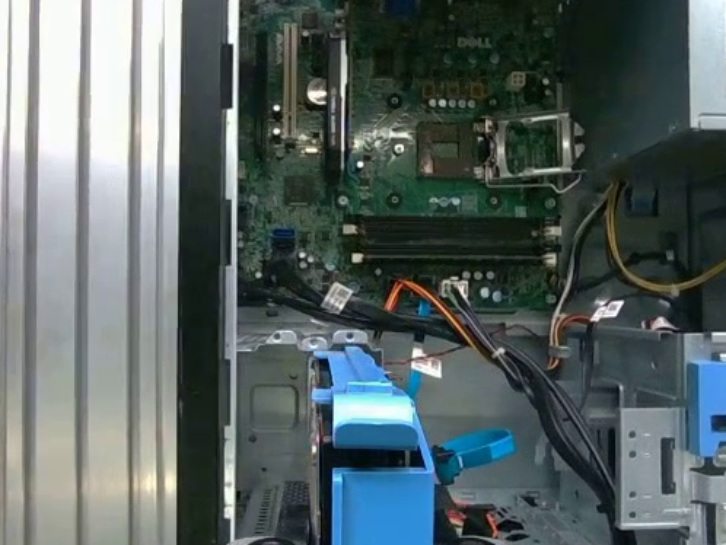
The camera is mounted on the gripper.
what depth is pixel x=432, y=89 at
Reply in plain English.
It's roughly 17.2 inches from the lens.
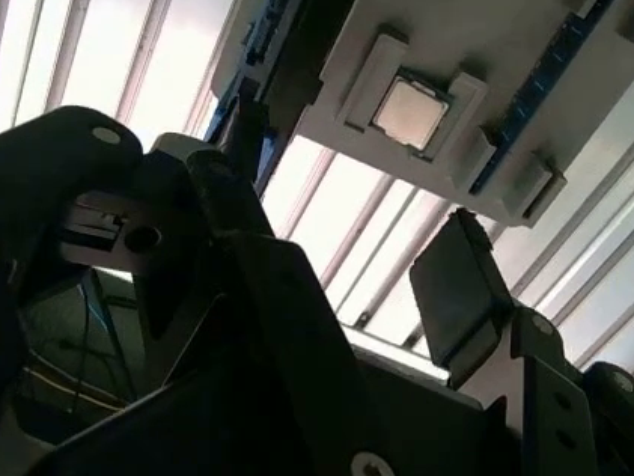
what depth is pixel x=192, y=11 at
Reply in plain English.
It's roughly 12.5 inches from the lens.
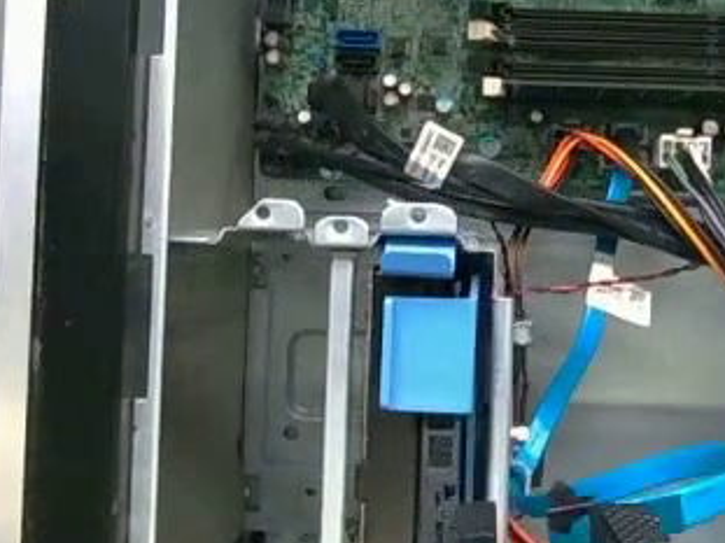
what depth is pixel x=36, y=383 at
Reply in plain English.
It's roughly 8.3 inches from the lens.
